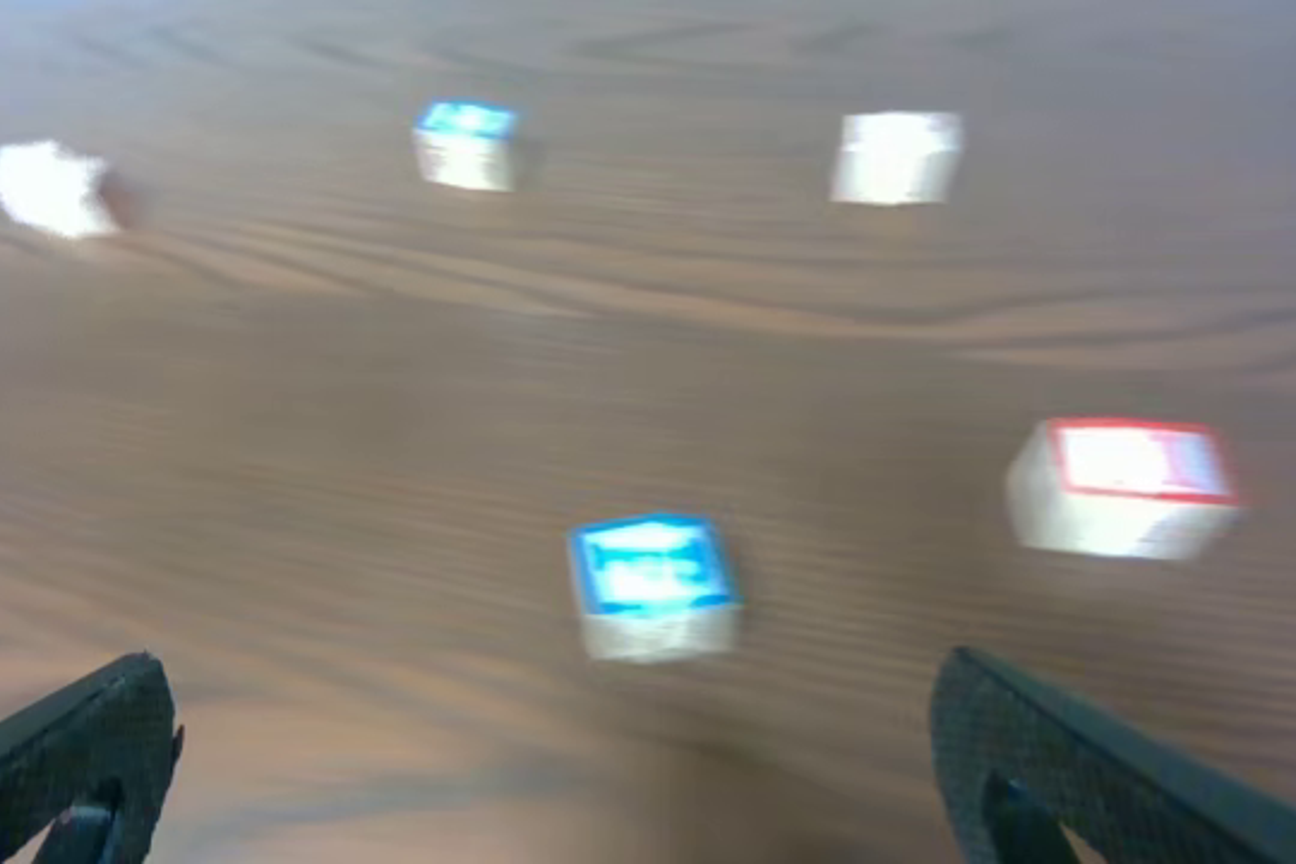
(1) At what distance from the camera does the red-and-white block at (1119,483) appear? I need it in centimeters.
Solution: 22.1 centimeters
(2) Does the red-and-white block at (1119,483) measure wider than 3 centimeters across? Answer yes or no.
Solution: Yes
